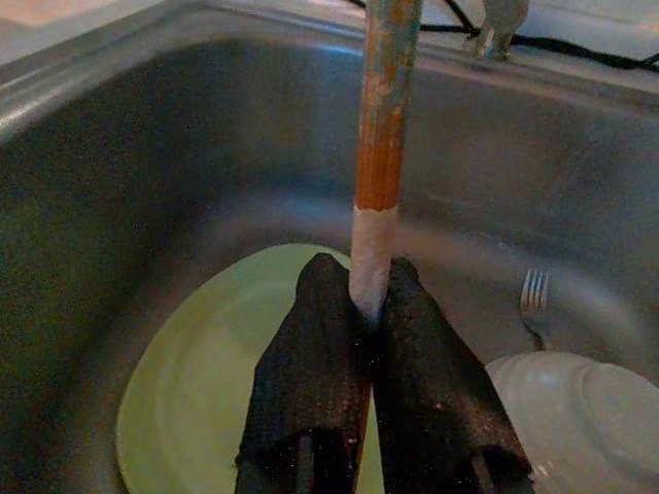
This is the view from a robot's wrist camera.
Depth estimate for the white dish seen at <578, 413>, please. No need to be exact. I'd say 258 mm.
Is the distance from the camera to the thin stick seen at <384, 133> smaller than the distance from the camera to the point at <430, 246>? yes
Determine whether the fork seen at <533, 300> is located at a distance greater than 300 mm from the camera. yes
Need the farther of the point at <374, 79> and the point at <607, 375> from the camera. The farther one is the point at <607, 375>.
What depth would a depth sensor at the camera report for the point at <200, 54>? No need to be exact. Depth: 294 mm.
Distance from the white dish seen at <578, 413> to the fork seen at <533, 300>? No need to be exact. About 149 mm.
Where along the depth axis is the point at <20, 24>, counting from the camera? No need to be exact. It's 255 mm away.
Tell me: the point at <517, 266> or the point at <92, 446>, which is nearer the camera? The point at <92, 446> is closer to the camera.
